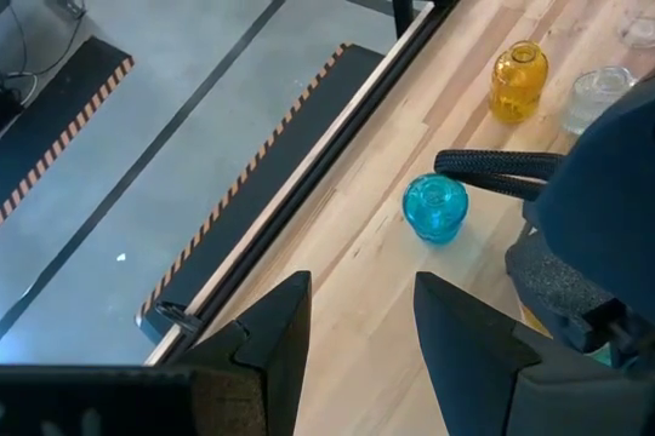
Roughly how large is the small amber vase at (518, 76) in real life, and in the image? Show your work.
Real size ~ 10.0 cm
Endpoints: (507, 121), (527, 41)
Size in the image = sqrt((527 - 507)**2 + (121 - 41)**2) = 82 px
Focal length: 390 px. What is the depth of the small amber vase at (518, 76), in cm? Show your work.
Distance = focal length * real size / size in the image = 390 * 10.0 / 82 = 47.6 cm
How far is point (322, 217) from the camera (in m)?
0.542
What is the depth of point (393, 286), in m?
0.483
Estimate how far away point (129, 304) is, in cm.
162.2
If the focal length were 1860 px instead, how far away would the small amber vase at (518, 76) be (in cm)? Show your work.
Distance = focal length * real size / size in the image = 1860 * 10.0 / 82 = 226.8 cm
